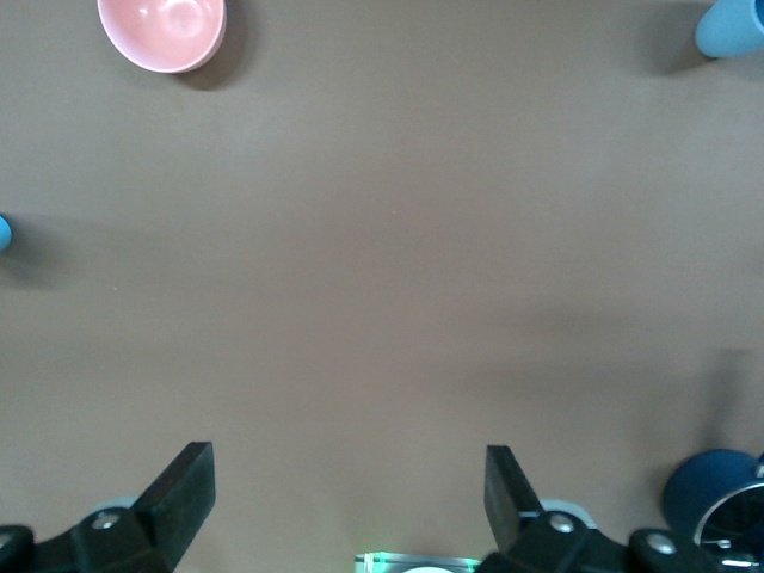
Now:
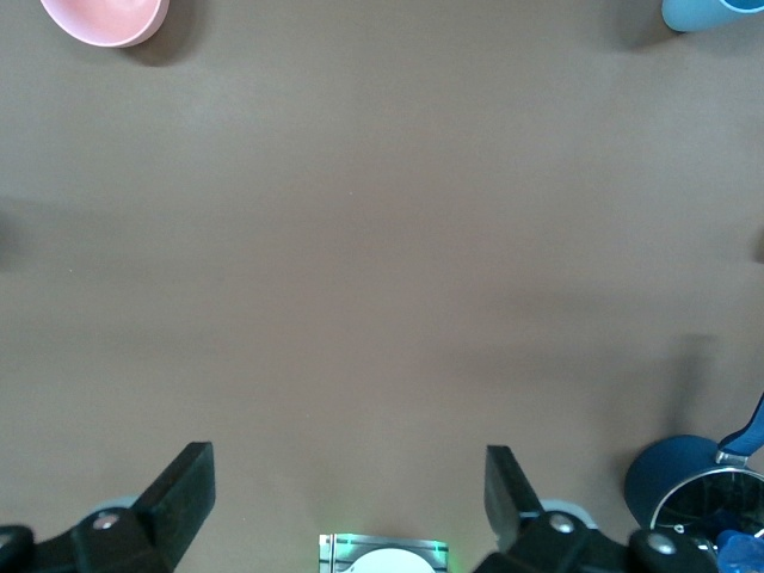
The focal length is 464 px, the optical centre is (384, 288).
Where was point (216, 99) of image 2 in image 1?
[265, 122]
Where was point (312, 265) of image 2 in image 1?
[354, 282]
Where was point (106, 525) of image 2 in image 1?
on the gripper
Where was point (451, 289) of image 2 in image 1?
[491, 305]
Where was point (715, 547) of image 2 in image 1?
[758, 563]
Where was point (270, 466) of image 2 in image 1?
[307, 483]
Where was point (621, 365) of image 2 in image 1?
[657, 380]
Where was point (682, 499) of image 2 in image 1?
[725, 514]
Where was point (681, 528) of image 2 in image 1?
[725, 543]
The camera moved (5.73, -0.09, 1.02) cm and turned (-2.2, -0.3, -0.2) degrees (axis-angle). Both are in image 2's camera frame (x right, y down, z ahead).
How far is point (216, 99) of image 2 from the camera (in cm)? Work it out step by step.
Same point in image 1: (265, 122)
Lens distortion: small
Without the rotation = (265, 122) rotated by (2.2, 0.3, 0.2) degrees = (266, 101)
Shift in x = 266 − 216 = 50 px
Pixels from centre = 266 − 384 = -118 px
Depth = (focal length × move right − pixels from centre × move ahead) ÷ shift = (464 × 5.73 − (-118) × 1.02) ÷ 50 = (2658.72 − (-120.36)) ÷ 50 = 2779.08 ÷ 50 = 55.6 cm
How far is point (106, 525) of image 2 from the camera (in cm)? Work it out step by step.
Same point in image 1: it moves with the camera, so can't triangulate
Depth ≈ 10.2 cm
